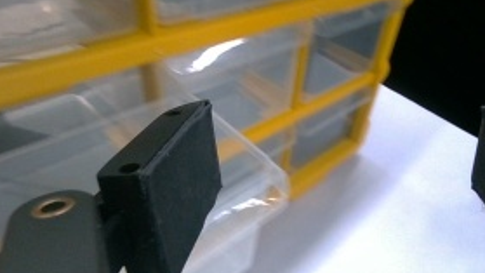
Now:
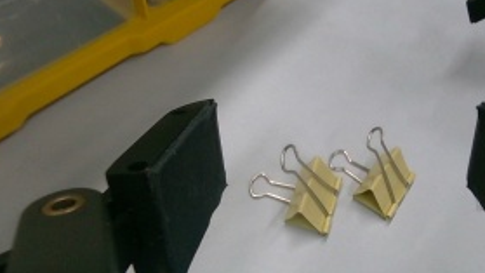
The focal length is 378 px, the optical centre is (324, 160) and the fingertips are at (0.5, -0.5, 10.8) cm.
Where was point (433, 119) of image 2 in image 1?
out of view
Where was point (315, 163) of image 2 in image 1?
out of view
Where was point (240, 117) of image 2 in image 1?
[341, 263]
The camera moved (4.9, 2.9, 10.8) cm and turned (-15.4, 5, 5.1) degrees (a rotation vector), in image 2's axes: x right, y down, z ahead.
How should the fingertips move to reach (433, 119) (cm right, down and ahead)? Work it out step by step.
Match in image 1: out of view, so can't triangulate
Depth by eye ≈ 30.6 cm
Right of the camera = (x - centre x) · depth / focal length = (433 - 324) · 30.6 / 378 = 8.8 cm
Down from the camera = (y - centre y) · depth / focal length = (119 - 160) · 30.6 / 378 = -3.3 cm
Offset = (right, down, depth) - fingertips = (8.8, -3.3, 30.6) - (0.5, -0.5, 10.8) = (8.3, -2.8, 19.8) cm
Would the fingertips close on that exact spot? no
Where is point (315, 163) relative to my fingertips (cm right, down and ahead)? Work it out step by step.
Match in image 1: out of view, so can't triangulate
Depth by eye ≈ 23.4 cm
Right of the camera = (x - centre x) · depth / focal length = (315 - 324) · 23.4 / 378 = -0.6 cm
Down from the camera = (y - centre y) · depth / focal length = (163 - 160) · 23.4 / 378 = 0.2 cm
Offset = (right, down, depth) - fingertips = (-0.6, 0.2, 23.4) - (0.5, -0.5, 10.8) = (-1.1, 0.7, 12.6) cm
Would the fingertips close on that exact spot? no
